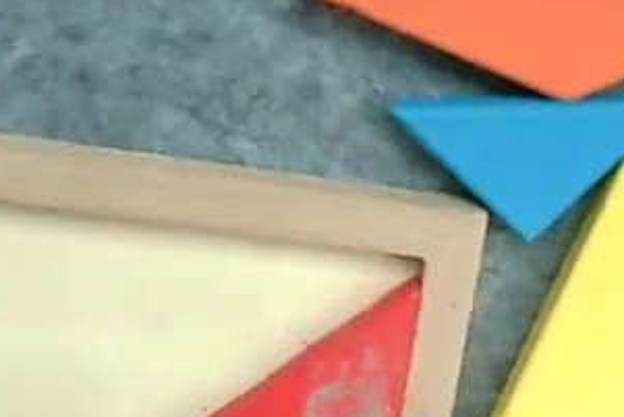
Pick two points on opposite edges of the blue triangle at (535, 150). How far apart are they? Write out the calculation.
Actual span ≈ 2.3 cm
Endpoints: (535, 100), (537, 234)
Span in pixels = √((537 − 535)² + (234 − 100)²) = 134 px
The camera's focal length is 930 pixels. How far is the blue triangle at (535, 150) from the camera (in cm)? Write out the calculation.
Depth = focal length × actual span ÷ span in pixels = 930 × 2.3 ÷ 134 = 16.0 cm
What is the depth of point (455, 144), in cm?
15.6
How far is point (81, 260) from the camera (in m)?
0.170
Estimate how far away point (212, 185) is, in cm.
15.9
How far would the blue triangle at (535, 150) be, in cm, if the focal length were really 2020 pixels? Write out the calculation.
Depth = focal length × actual span ÷ span in pixels = 2020 × 2.3 ÷ 134 = 34.7 cm
